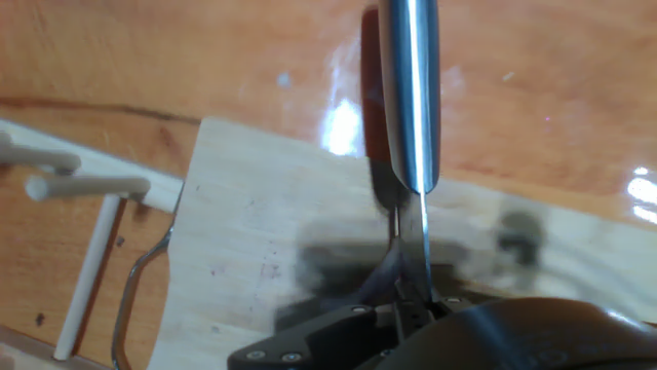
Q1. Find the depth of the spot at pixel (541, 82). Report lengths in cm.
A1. 28.0 centimeters

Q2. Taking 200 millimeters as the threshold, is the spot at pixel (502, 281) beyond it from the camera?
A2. yes

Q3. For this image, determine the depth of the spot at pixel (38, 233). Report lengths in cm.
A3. 28.4 centimeters

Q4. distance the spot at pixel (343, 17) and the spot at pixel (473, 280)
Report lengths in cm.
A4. 17.3 centimeters

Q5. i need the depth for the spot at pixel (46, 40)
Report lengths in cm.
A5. 28.3 centimeters

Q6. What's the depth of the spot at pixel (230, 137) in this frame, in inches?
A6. 10.4 inches

